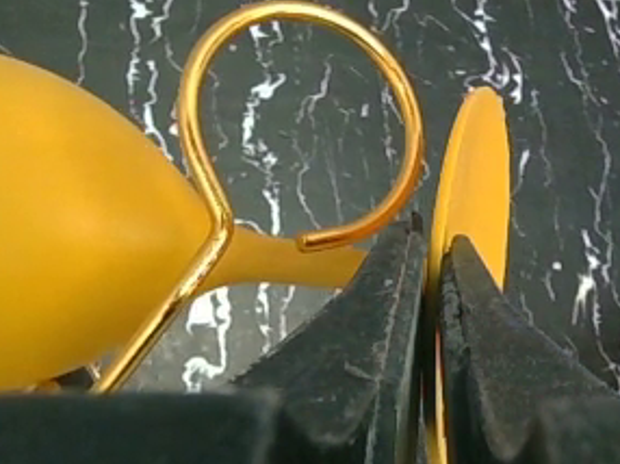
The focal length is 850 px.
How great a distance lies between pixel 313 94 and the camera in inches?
19.81

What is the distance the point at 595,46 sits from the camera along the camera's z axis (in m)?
0.592

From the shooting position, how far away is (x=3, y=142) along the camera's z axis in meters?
0.177

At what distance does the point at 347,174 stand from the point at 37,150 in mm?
334

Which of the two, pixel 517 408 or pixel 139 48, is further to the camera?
pixel 139 48

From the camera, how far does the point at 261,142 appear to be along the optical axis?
48.6 cm

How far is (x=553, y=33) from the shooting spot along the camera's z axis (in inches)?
22.80

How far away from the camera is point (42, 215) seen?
17.4 centimetres

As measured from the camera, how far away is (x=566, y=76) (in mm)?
577

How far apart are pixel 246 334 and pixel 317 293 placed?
0.046 metres

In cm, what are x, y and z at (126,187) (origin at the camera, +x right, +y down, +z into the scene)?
(-3.7, -1.0, 18.4)

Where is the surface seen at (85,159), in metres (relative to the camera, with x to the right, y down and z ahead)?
(-0.045, -0.015, 0.182)

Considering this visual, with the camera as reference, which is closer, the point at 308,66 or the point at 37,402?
the point at 37,402

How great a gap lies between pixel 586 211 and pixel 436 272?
466 mm

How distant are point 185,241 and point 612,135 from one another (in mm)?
469

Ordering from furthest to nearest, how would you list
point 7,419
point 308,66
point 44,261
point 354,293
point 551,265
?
point 551,265 → point 308,66 → point 44,261 → point 354,293 → point 7,419

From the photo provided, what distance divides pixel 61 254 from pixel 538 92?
45.2cm

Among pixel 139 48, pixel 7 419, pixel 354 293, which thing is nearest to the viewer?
pixel 7 419

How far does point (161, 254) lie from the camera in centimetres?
18.4

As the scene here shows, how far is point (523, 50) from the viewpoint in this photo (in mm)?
566

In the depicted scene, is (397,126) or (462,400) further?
(397,126)

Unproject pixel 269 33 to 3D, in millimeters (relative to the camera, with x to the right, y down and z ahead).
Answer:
(-23, -117, 500)

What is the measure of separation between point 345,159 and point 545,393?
42.9 centimetres
